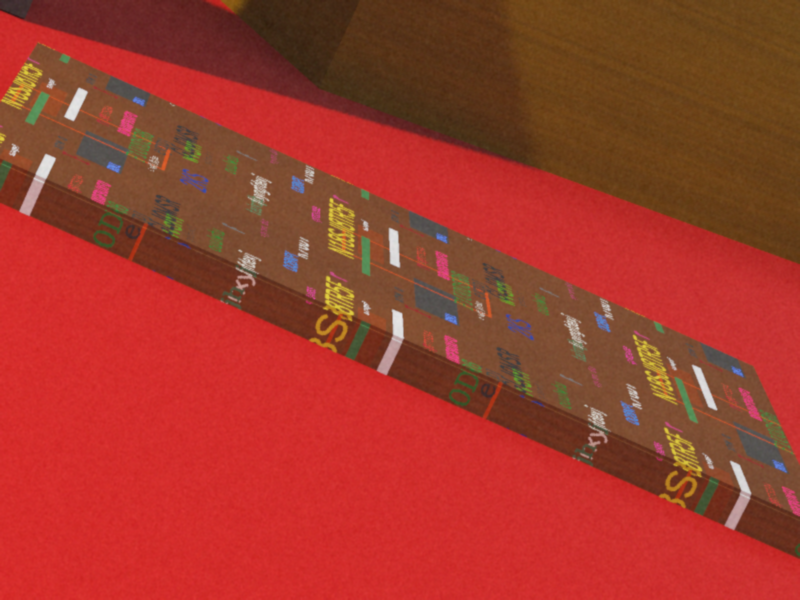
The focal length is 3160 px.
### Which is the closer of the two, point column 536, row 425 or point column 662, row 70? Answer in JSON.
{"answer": "point column 536, row 425"}

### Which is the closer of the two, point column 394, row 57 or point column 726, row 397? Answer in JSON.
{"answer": "point column 726, row 397"}

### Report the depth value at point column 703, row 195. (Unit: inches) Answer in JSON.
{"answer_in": 48.6}

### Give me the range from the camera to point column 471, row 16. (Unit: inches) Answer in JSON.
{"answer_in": 45.7}

